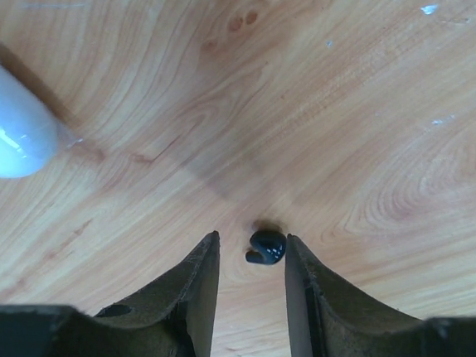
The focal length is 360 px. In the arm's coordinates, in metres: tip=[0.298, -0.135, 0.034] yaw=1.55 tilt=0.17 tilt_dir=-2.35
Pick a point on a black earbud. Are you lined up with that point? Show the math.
Black earbud: at (267, 241)
Spot straight below the gripper: (258, 202)
Error right in the image: about 0.005 m
Error up in the image: about -0.021 m
Image right, in the arm's axes = (cos(yaw), sin(yaw)) = (cos(1.55), sin(1.55)) = (0.021, 1.000)
Image up, in the arm's axes = (-sin(yaw), cos(yaw)) = (-1.000, 0.021)
Move = error right * image right + error up * image up = 0.005 * (0.021, 1.000) + (-0.021) * (-1.000, 0.021) = (0.021, 0.005) m
New position = tip + move = (0.298, -0.135) + (0.021, 0.005) = (0.319, -0.130) m
Distance to move = sqrt(0.021^2 + 0.005^2) = 0.022 m
Lined up (within 0.02 m)? 0.022 >= 0.02, so no
